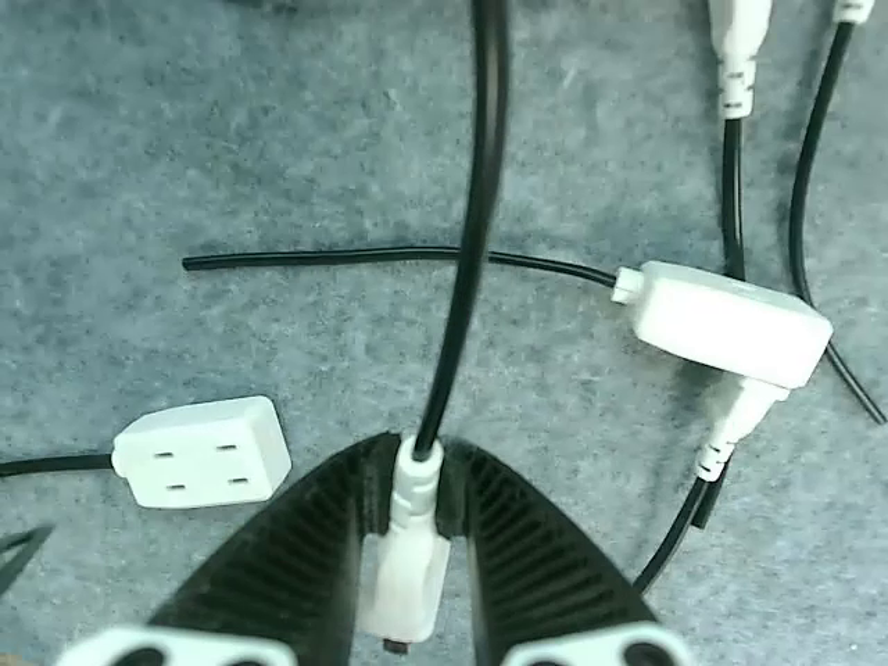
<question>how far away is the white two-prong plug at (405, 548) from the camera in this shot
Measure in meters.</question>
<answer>The depth is 0.111 m.</answer>
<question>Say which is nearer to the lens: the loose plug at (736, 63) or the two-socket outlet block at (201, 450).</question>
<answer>The loose plug is the nearer one.</answer>
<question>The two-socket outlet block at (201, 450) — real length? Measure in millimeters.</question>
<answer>Maybe 52 mm.</answer>
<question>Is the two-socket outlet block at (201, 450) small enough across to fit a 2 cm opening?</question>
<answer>no</answer>
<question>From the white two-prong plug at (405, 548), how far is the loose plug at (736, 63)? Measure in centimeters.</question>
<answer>14.1 cm or so.</answer>
